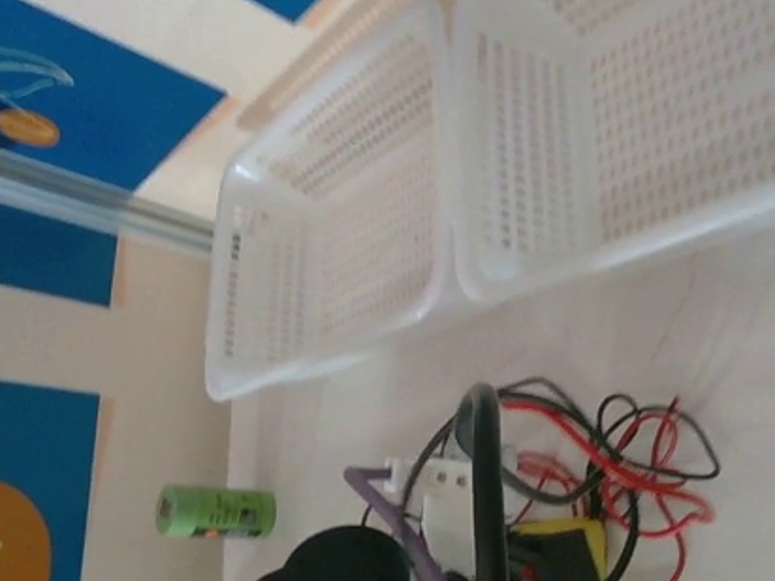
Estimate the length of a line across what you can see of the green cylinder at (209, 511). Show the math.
Physical size: about 11.6 cm
Opposite edges: (157, 511), (275, 511)
Size in the image = 275 - 157 = 118 px
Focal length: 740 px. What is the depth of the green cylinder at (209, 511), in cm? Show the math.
Depth = focal length * physical size / size in the image = 740 * 11.6 / 118 = 72.7 cm
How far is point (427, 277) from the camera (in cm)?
65.4
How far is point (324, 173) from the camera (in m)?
0.765
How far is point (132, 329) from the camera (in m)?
0.909
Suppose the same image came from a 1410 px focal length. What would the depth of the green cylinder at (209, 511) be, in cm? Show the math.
Depth = focal length * physical size / size in the image = 1410 * 11.6 / 118 = 138.6 cm
